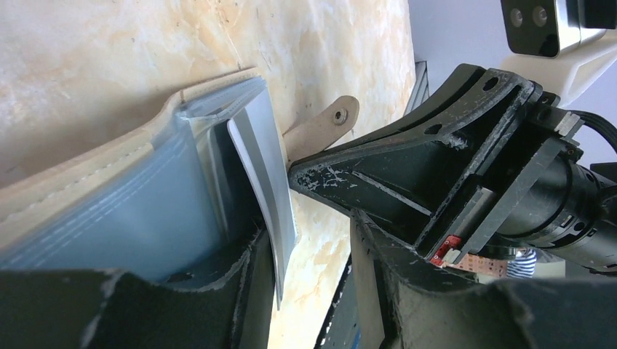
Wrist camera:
Can you tell how far the spot at (287, 145) is from the camera? I need it in m. Round it. Answer: around 0.18 metres
Would the spot at (262, 241) be more than 0.06 metres from the camera in this shot? Return a boolean. Answer: true
Let me check the distance from the spot at (259, 32) to the spot at (262, 241). I need it in m. Round it. Answer: around 0.11 metres
Taking the spot at (51, 231) as the reference, how far behind it is the spot at (259, 32) in depth? I need it in m. Round it. Answer: around 0.08 metres
How far does the camera sit from the spot at (509, 134)? I need it in m. Round it. Answer: around 0.15 metres
Give me the range from the camera to the spot at (408, 285). I need it in m. Round it. Answer: around 0.06 metres
Depth reading at the spot at (121, 26)? I need it in m. Round it. Answer: around 0.10 metres
How much is the distance from the spot at (408, 285) to the spot at (287, 145)? I need it in m. Round it. Answer: around 0.13 metres
